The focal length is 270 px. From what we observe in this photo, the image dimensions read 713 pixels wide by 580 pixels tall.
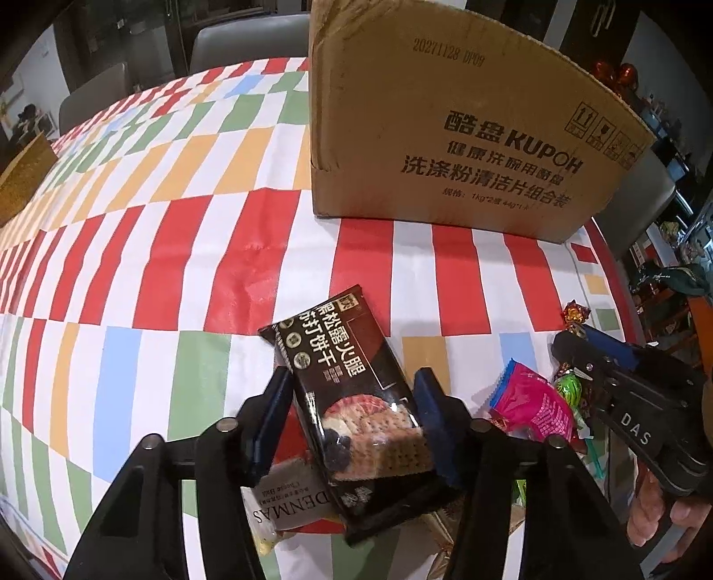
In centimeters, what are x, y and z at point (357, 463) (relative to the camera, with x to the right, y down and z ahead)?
(0.2, 6.1, 9.2)

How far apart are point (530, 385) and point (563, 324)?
82 millimetres

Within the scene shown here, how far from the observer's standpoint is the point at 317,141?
0.409 feet

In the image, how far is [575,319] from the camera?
0.156 m

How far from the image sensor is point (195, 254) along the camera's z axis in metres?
0.165

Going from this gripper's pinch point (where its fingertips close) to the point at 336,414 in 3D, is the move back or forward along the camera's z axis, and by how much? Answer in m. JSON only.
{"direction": "back", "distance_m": 0.026}

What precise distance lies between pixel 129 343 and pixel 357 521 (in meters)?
0.168

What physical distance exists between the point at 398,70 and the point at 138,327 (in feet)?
0.676

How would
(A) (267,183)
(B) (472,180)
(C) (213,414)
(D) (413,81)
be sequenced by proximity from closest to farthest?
(D) (413,81)
(C) (213,414)
(B) (472,180)
(A) (267,183)

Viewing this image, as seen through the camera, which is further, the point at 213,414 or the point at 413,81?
the point at 213,414

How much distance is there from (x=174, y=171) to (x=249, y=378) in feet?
0.712

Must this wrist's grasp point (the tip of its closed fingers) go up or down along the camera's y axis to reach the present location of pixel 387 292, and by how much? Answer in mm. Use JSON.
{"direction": "up", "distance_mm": 42}

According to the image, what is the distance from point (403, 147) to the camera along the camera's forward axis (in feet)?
0.417

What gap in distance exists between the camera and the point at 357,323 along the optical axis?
0.428 feet

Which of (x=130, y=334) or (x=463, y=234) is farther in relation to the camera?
(x=463, y=234)

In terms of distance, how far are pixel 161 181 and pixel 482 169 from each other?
27.1cm

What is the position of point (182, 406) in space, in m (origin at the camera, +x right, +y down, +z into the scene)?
(-0.096, 0.058, 0.125)

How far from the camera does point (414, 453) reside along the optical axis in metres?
0.092

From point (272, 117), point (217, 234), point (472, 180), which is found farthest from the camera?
point (272, 117)

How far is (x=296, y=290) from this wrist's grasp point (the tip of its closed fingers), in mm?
62

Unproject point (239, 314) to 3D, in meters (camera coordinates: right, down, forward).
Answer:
(-0.067, 0.006, 0.151)

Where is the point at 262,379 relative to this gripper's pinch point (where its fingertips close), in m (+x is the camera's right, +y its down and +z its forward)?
(-0.048, 0.005, 0.007)

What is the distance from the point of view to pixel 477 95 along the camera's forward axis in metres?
0.092

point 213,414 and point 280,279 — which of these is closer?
point 213,414

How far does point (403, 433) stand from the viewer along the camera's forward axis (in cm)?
9.7

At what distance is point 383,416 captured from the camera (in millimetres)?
102

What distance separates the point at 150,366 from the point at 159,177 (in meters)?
0.189
